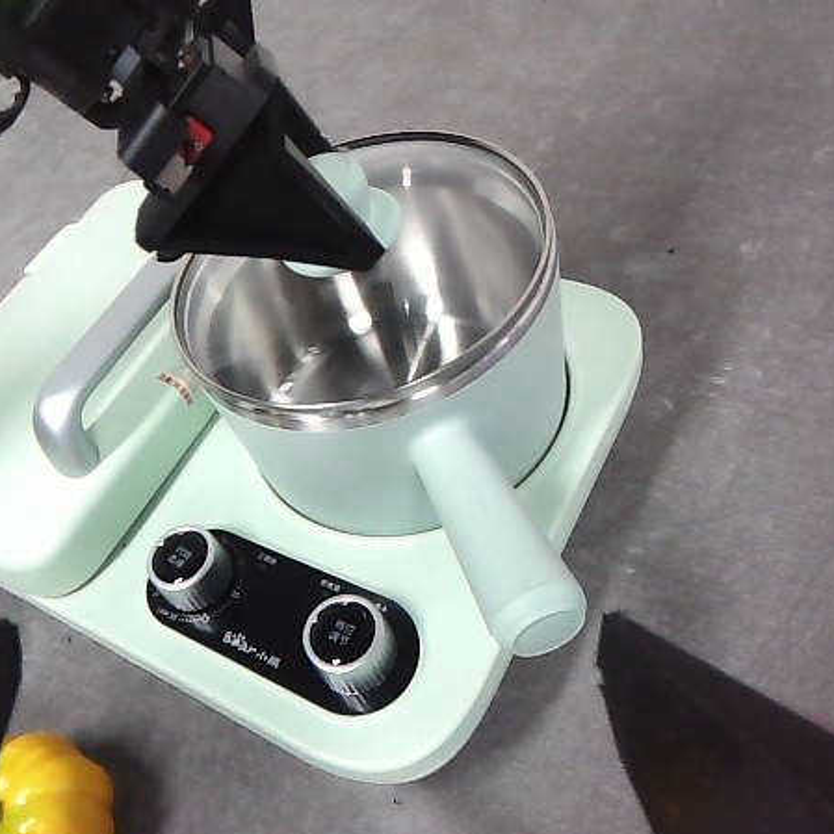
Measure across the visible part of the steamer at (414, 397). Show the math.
Physical size ≈ 14.4 cm
Opposite edges: (220, 412), (565, 386)
Size in pixels = √((565 − 220)² + (412 − 386)²) = 346 px
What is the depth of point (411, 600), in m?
0.341
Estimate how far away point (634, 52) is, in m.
0.598
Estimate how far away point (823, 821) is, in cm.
7.5
